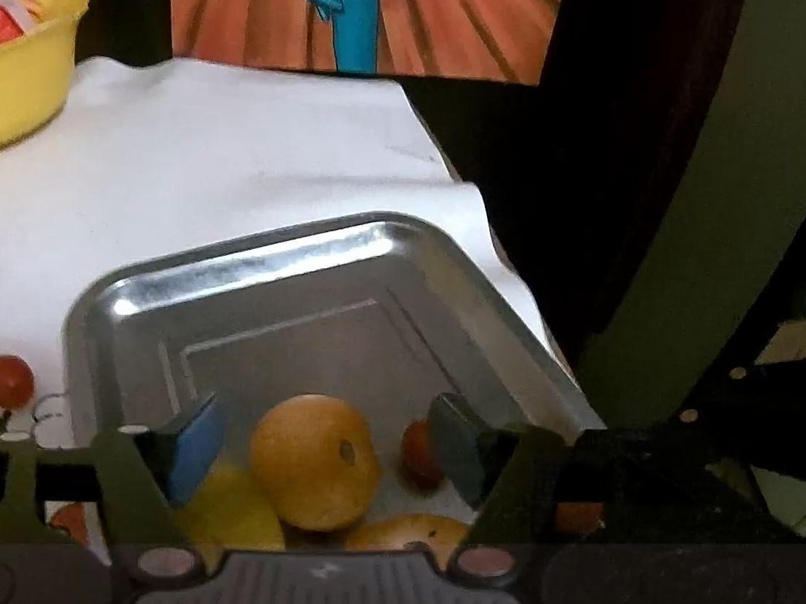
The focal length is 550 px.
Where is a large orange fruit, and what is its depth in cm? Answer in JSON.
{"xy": [314, 461], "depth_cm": 16.2}
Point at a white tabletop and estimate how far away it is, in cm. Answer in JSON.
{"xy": [175, 175], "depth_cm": 37.2}
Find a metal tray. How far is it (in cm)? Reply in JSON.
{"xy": [248, 300], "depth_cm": 27.9}
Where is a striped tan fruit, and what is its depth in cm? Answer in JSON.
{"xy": [410, 534], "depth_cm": 15.1}
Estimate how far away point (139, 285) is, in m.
0.268
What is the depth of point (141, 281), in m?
0.268
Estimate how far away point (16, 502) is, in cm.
6.9
